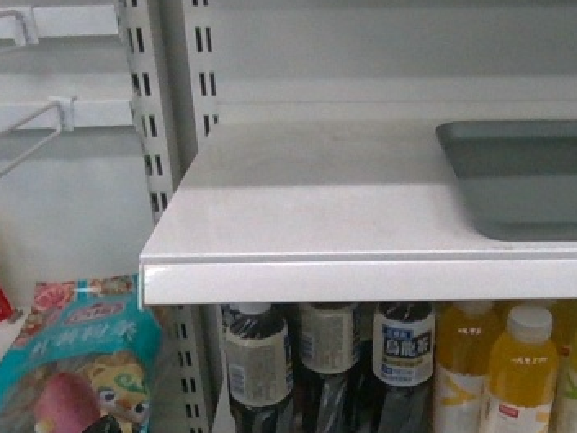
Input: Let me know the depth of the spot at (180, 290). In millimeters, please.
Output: About 476 millimeters.
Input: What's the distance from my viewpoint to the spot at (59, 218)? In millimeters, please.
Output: About 849 millimeters.
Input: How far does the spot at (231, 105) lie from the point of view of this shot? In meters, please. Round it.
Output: Around 0.78 meters.
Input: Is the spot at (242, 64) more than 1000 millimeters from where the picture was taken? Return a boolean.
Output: false
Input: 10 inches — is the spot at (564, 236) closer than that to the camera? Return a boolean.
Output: false
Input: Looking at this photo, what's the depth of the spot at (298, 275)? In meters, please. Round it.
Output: Around 0.47 meters.
